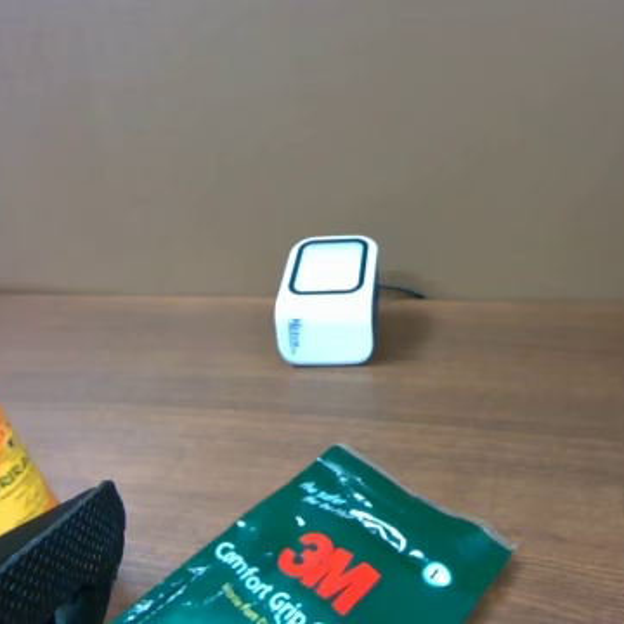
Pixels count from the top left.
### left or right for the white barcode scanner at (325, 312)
left

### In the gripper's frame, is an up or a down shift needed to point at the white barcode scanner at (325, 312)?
down

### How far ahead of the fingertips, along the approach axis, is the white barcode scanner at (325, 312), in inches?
15.2 in

